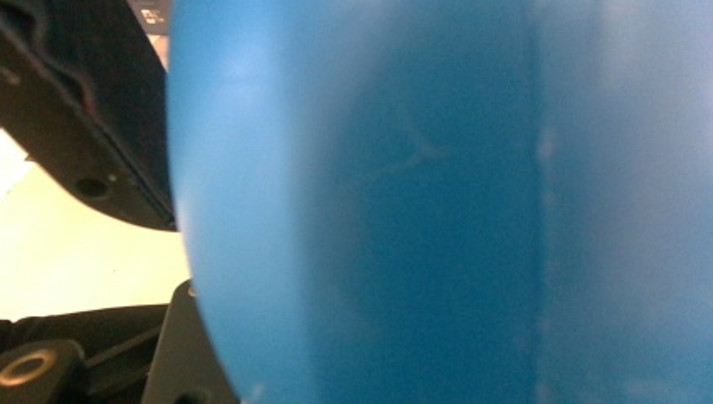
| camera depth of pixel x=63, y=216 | 118 centimeters |
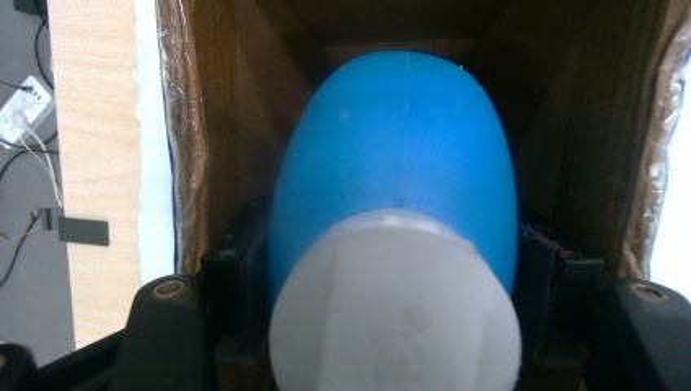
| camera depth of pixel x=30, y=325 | 109 centimeters |
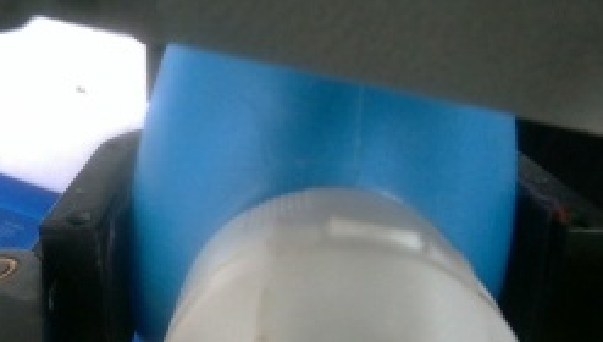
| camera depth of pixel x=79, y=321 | 8 centimeters |
